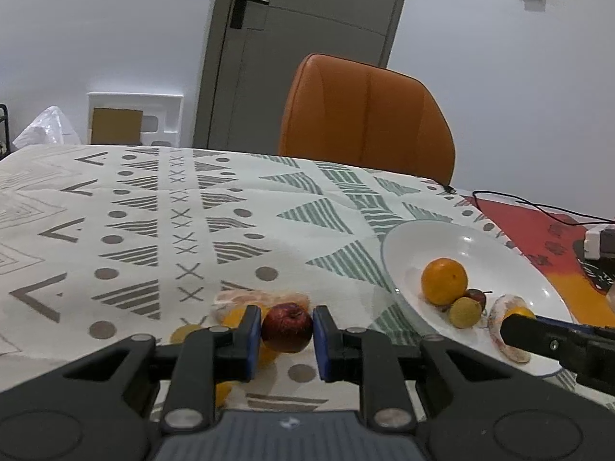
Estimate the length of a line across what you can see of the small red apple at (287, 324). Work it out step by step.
True size: about 1.9 cm
Opposite edges: (287, 303), (287, 352)
Size in pixels = 352 - 303 = 49 px
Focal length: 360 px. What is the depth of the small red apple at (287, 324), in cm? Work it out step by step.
Distance from the camera = focal length * true size / size in pixels = 360 * 1.9 / 49 = 14.0 cm
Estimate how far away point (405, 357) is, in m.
0.093
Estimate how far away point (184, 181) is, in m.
0.393
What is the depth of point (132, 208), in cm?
32.7
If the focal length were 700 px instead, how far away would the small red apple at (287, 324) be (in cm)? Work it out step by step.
Distance from the camera = focal length * true size / size in pixels = 700 * 1.9 / 49 = 27.1 cm
